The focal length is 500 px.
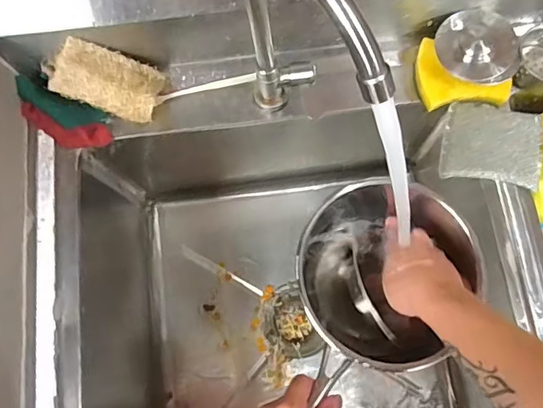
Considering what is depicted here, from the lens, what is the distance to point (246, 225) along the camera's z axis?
832 millimetres

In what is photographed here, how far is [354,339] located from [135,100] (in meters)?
0.368

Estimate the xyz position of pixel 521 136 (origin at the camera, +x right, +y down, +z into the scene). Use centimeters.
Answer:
(27.7, -7.5, 53.5)

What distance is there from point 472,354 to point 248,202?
502 millimetres

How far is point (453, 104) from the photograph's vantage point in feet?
1.852

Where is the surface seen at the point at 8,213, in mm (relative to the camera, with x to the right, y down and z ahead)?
(-267, 9, 527)

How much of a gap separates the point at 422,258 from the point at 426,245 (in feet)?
0.099

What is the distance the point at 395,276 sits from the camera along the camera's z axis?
50.5cm

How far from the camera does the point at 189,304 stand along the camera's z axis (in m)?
0.802

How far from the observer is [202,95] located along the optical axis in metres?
0.585

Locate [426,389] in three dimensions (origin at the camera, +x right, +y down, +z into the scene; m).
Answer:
(0.233, 0.278, 0.747)

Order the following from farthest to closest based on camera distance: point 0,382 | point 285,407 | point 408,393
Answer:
point 408,393
point 0,382
point 285,407

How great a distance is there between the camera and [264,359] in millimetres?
775

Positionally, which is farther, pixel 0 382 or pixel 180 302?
pixel 180 302

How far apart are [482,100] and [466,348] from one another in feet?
0.930

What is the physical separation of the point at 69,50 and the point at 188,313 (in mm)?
441

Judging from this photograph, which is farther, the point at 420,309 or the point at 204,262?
the point at 204,262

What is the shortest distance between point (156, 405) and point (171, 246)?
0.234 metres

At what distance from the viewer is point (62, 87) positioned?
1.690 ft

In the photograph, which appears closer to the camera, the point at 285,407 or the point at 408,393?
the point at 285,407

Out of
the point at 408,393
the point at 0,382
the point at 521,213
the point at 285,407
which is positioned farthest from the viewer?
the point at 408,393

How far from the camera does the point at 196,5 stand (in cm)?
49.6

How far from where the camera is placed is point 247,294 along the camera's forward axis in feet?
2.624
